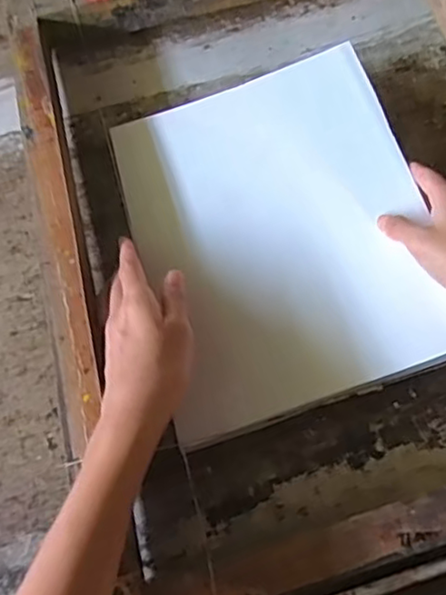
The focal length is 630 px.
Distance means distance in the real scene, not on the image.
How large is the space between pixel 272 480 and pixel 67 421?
13.5cm

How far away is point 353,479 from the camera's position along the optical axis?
419 millimetres

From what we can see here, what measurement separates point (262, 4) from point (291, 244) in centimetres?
27.6

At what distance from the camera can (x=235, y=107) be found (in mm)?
509

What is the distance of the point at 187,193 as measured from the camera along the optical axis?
1.624ft

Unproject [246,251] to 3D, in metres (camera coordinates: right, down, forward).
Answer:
(0.018, -0.035, 0.467)

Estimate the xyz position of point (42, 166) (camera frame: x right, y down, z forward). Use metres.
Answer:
(-0.135, -0.099, 0.472)

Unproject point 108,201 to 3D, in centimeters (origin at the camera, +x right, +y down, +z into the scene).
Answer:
(-9.2, -7.8, 50.7)

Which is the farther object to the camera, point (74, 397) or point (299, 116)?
point (299, 116)

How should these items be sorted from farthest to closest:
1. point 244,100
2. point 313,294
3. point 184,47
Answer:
point 184,47
point 244,100
point 313,294

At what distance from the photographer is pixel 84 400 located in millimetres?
401

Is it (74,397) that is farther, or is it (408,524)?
(74,397)

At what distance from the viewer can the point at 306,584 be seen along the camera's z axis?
0.354 metres

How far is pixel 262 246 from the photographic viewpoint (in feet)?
1.531

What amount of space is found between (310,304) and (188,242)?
0.344 feet

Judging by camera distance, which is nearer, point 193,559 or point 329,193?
point 193,559

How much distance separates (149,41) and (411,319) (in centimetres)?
35.9

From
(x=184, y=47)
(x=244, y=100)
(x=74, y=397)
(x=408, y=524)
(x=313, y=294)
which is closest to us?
(x=408, y=524)

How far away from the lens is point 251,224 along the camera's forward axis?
18.67 inches

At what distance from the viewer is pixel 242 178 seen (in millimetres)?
488

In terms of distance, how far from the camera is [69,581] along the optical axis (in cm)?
30.6

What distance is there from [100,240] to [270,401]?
7.17 inches

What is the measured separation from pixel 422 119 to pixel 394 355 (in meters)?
0.221
